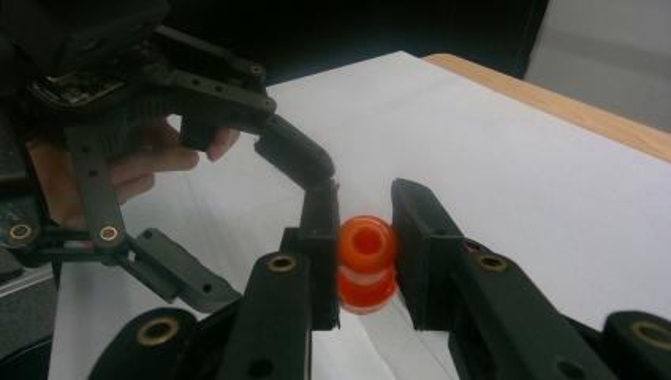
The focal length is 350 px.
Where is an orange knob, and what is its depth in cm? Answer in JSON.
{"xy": [369, 241], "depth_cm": 9.7}
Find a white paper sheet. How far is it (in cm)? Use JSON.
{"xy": [548, 192], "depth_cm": 29.5}
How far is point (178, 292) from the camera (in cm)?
12.0
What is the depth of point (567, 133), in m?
0.363
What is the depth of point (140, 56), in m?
0.140
